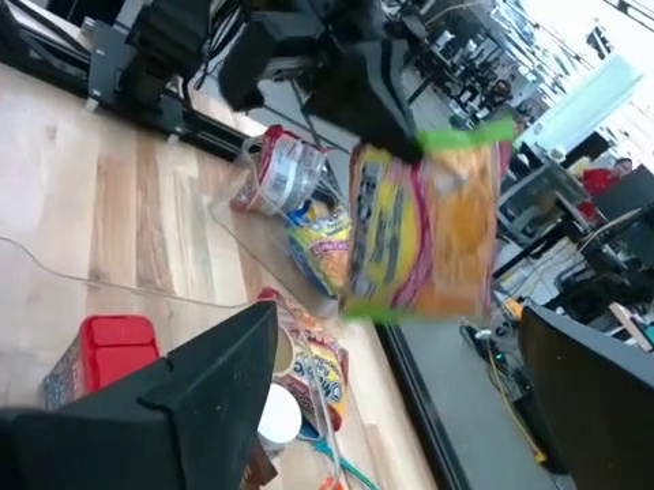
From the TCP, which is closer: the ramen packet seen at (421, 204) or the red box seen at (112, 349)? Format: JSON

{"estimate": "ramen packet"}

